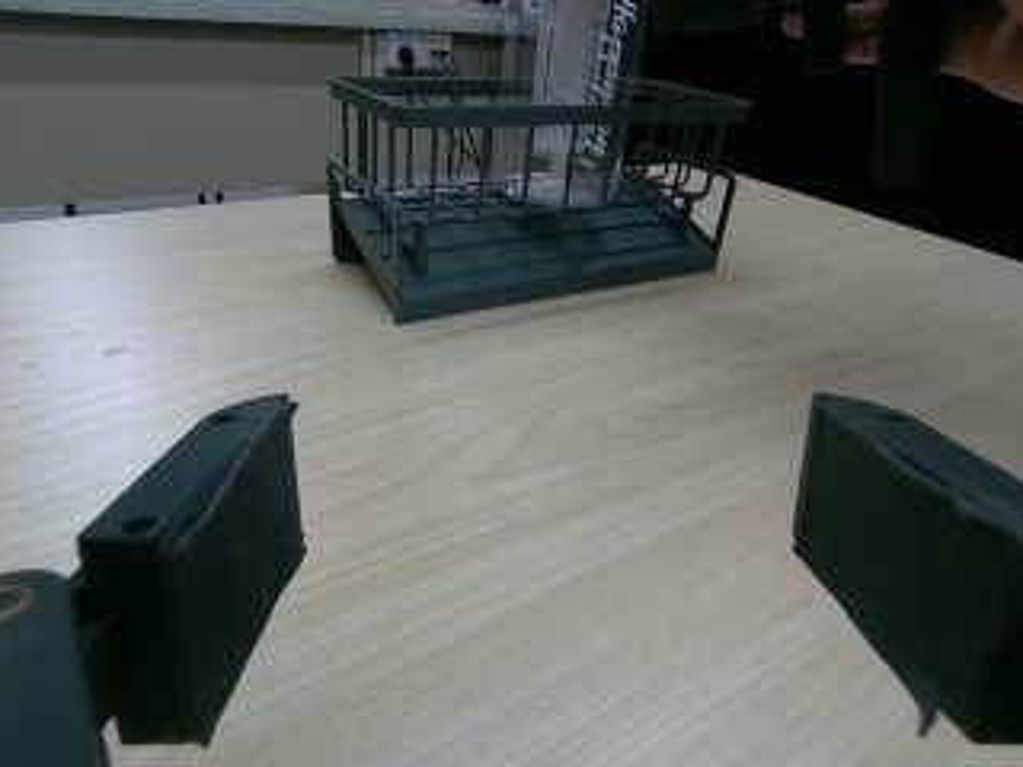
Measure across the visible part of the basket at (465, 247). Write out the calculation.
True span ~ 9.9 cm
Edge pixels: (537, 107), (537, 298)
Apparent span = 298 - 107 = 191 px
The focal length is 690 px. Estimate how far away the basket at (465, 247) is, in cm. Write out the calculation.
Distance = focal length * true span / apparent span = 690 * 9.9 / 191 = 35.8 cm
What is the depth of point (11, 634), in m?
0.055
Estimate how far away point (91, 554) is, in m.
0.063
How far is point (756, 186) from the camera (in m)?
0.687
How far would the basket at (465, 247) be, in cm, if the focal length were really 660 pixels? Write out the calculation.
Distance = focal length * true span / apparent span = 660 * 9.9 / 191 = 34.2 cm
